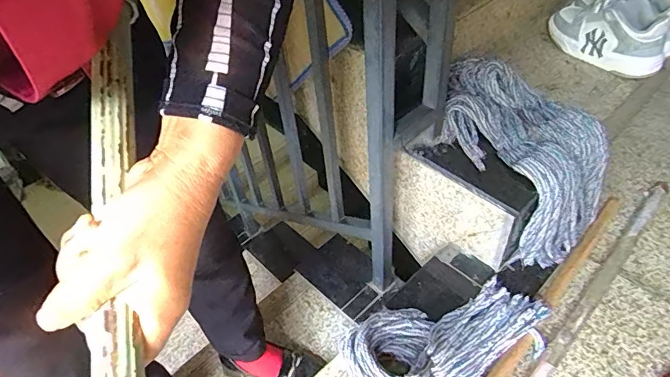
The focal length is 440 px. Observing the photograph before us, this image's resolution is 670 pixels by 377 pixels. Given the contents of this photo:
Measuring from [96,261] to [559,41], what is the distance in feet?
3.39

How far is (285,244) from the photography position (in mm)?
1323

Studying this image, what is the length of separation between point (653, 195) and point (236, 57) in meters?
0.93

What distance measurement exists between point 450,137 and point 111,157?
608mm

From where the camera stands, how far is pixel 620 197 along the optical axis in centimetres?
86.4

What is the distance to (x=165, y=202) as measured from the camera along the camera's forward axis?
9.30 inches

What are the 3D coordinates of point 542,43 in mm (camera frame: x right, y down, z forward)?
(468, -326, 979)

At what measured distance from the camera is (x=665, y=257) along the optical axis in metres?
0.78

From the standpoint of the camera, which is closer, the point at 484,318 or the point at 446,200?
the point at 484,318

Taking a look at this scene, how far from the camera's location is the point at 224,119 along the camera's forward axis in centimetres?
25.5

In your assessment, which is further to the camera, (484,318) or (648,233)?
(648,233)

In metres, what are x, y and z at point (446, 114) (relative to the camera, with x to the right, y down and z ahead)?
(0.202, -0.134, 0.786)

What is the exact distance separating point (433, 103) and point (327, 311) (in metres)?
0.49

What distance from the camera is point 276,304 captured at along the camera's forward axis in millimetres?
960

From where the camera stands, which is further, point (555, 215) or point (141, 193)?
point (555, 215)

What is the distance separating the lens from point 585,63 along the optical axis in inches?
36.50

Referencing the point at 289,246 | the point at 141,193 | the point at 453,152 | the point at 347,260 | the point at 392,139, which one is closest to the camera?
the point at 141,193

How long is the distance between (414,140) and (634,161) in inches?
21.12

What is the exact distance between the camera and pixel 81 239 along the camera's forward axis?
0.24 m

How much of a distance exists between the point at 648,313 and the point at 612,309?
0.05m

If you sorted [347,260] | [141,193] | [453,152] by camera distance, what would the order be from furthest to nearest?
[347,260] > [453,152] > [141,193]

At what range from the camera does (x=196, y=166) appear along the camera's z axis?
0.817 feet

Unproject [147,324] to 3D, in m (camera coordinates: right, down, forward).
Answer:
(-0.102, 0.075, 0.237)
